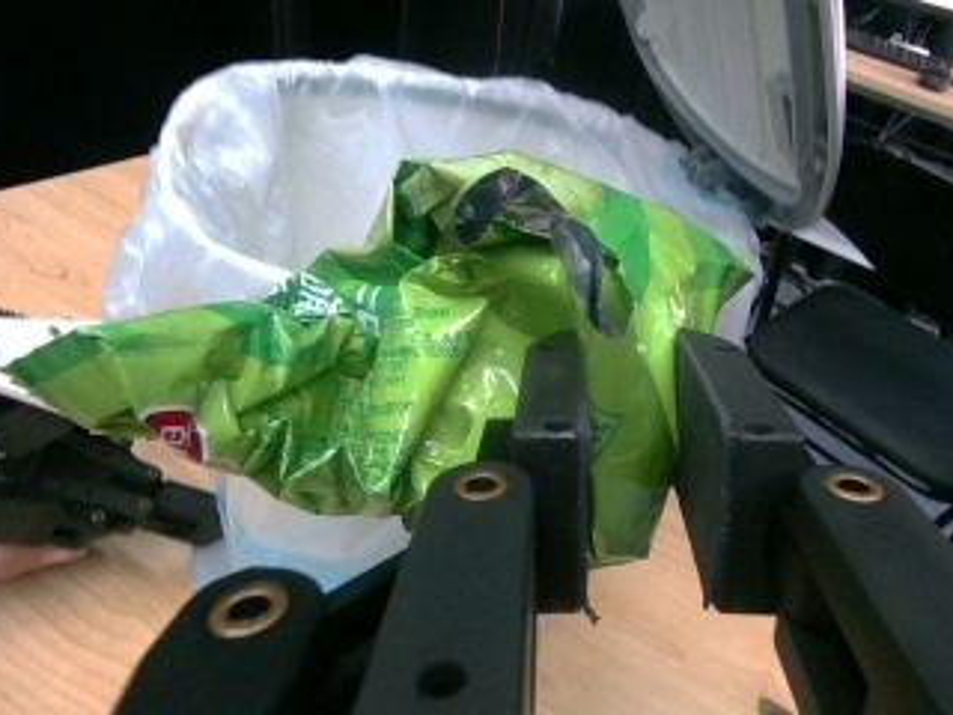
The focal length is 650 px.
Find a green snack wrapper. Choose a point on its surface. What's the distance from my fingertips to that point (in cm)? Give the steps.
Where the fingertips would meet: pixel (616, 394), depth ≈ 11.2 cm
Green snack wrapper: pixel (326, 388), depth ≈ 10.5 cm
Ahead = object depth − fingertip depth = 10.5 − 11.2 = -0.7 cm
Right of the fingertips ≈ -4.7 cm
Down from the fingertips ≈ -0.1 cm
Straight-line distance = √(ahead² + right² + down²) = √((-0.7)² + (-4.7)² + (-0.1)²) = 4.8 cm
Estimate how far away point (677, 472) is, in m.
0.10
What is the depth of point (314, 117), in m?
0.29
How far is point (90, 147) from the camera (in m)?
1.32
